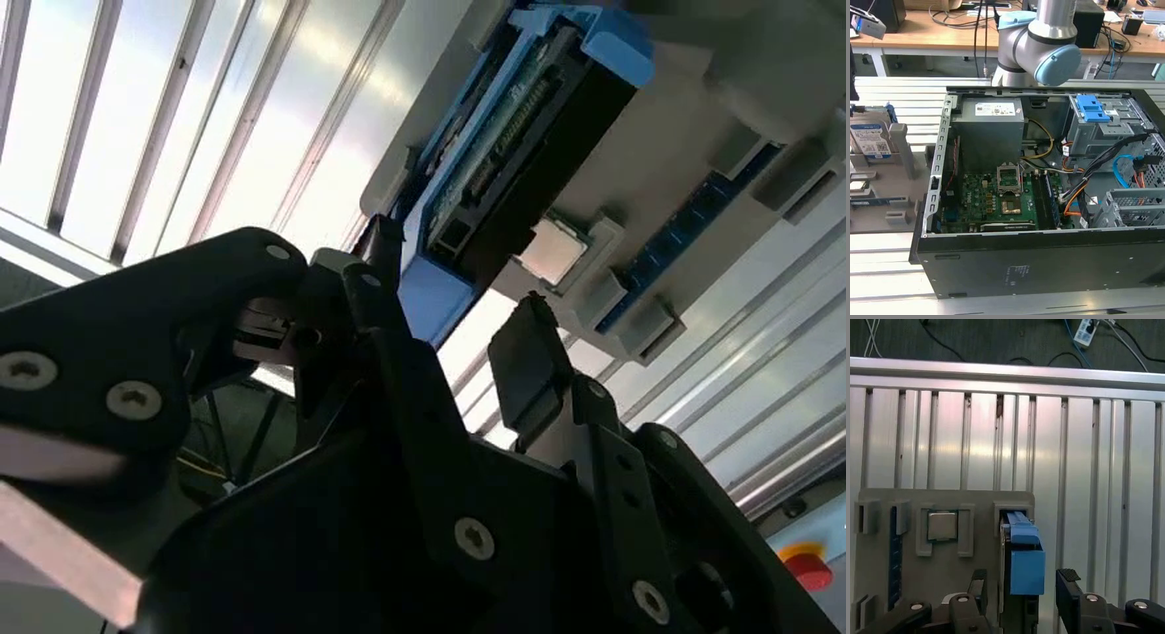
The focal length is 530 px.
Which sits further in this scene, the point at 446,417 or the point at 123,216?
the point at 123,216

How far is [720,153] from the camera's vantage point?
276 millimetres

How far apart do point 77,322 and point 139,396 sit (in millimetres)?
15

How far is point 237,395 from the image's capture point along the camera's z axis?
1.467 meters

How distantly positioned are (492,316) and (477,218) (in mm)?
203

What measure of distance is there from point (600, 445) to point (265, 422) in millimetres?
1375

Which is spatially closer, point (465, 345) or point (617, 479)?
point (617, 479)

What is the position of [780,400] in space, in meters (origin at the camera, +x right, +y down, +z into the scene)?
(0.257, 0.062, 0.370)

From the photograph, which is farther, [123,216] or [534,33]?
[123,216]

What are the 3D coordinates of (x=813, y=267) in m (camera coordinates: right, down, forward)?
(0.240, -0.029, 0.316)

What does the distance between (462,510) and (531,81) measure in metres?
0.113

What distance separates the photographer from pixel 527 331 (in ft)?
0.465

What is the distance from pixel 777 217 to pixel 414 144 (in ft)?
0.694

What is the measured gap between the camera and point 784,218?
0.273 metres

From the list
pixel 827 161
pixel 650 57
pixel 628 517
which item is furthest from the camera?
pixel 827 161

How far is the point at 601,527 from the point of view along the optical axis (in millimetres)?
77

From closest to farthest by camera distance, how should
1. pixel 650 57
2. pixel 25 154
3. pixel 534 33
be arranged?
1. pixel 650 57
2. pixel 534 33
3. pixel 25 154

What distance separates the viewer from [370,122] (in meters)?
0.285

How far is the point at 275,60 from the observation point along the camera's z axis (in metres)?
0.271

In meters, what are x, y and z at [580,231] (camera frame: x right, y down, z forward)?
(0.091, -0.048, 0.298)

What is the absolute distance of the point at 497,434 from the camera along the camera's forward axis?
40.1 cm

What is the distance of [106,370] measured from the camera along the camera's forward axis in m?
0.066

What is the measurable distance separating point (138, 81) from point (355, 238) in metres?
0.144
